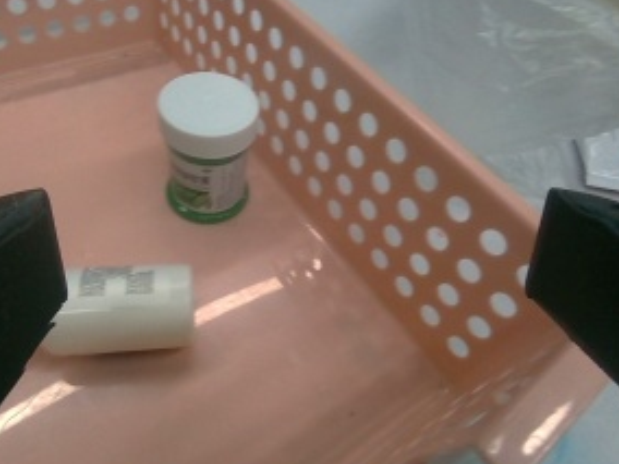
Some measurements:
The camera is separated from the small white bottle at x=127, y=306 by 15.6 cm.
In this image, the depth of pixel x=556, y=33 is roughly 37.2 cm.
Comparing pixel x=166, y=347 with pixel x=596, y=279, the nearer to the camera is pixel x=596, y=279.
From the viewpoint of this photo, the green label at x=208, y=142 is 17.6 cm away.
